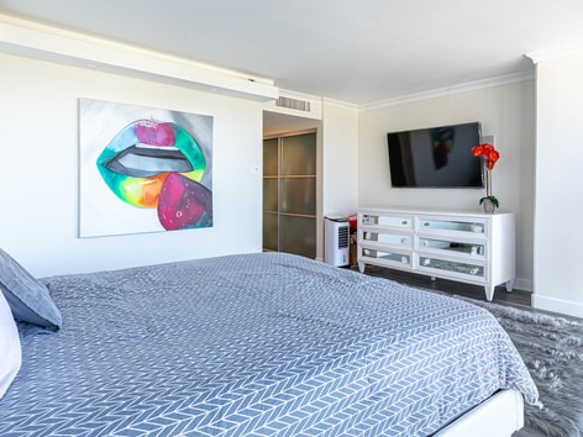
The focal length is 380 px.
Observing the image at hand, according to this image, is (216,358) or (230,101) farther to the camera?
(230,101)

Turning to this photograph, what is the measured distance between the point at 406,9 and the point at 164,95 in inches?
98.7

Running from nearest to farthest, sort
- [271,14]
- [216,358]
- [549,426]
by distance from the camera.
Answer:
[216,358], [549,426], [271,14]

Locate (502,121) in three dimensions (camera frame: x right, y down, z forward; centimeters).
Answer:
(247, -114, 421)

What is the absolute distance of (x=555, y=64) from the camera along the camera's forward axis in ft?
10.8

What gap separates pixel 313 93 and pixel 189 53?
1.92m

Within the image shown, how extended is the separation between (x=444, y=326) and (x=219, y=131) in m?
3.51

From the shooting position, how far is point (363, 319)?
1484mm

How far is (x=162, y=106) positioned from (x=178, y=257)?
5.16 ft

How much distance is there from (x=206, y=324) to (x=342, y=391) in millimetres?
607

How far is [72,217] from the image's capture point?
11.6 feet

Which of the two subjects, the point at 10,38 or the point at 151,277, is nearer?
the point at 151,277

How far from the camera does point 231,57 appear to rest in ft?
12.3

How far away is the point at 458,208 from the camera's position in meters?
4.65

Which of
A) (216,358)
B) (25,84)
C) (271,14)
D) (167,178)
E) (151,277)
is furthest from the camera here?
(167,178)

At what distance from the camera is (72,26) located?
312cm

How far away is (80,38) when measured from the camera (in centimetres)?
331

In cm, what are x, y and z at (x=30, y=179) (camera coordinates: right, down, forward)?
(-216, -33, 333)

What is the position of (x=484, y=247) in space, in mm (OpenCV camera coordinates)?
(2022, 301, 3809)

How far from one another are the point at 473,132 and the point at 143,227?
3829 millimetres

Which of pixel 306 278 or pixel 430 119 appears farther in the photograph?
pixel 430 119

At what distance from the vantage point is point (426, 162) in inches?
192

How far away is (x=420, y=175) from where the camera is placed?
498 centimetres
